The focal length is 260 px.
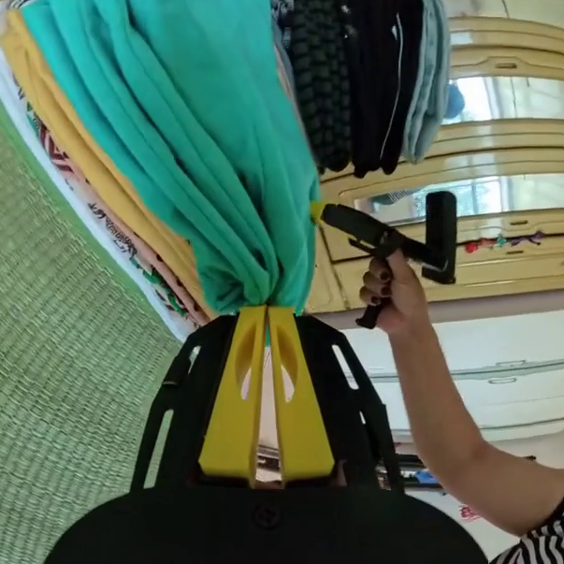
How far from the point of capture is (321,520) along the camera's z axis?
39 mm

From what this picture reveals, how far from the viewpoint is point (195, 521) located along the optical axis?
3.8 centimetres

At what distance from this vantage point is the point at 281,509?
4.2cm

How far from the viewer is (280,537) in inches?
1.42

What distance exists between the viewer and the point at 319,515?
40mm

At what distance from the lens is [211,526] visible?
37 millimetres

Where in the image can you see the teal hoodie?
(189, 104)

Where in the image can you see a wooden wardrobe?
[544,141]
